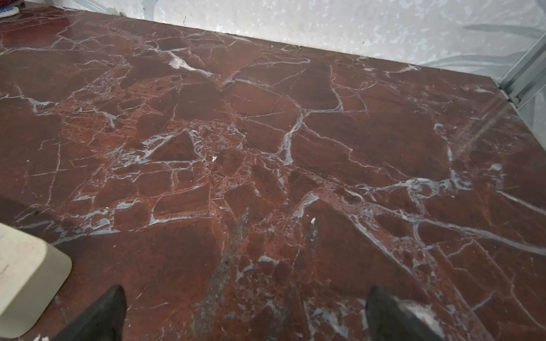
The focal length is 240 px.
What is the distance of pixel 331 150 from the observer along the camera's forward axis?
252mm

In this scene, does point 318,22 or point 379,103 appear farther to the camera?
point 318,22

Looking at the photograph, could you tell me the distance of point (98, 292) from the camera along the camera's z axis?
147mm

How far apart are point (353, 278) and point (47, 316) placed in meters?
0.20

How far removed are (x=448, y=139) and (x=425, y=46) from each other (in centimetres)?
19.4

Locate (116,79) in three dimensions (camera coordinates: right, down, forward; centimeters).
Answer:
(-19.3, -10.5, 27.0)

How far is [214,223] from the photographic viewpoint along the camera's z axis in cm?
18.7

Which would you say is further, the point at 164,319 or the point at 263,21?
the point at 263,21

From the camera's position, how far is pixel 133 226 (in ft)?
0.57

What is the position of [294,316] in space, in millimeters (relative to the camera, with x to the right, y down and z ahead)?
(13, 88, 161)

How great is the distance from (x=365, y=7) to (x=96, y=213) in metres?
0.43

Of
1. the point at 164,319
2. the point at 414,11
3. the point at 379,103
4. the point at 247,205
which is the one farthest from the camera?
the point at 414,11

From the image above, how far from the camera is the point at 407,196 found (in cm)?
23.3

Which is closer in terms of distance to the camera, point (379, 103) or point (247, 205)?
point (247, 205)

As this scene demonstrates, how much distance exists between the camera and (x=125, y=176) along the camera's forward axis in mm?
198

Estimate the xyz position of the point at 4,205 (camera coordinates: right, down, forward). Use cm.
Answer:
(-21.3, 2.6, 16.5)

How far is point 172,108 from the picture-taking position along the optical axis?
0.835ft

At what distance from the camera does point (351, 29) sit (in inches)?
15.50

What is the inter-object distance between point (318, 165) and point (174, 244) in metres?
0.14

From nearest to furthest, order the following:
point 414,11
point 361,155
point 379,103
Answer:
point 361,155
point 379,103
point 414,11

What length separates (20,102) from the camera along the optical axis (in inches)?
8.95

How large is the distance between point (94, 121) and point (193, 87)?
4.47 inches

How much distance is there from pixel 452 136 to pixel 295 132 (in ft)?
0.58
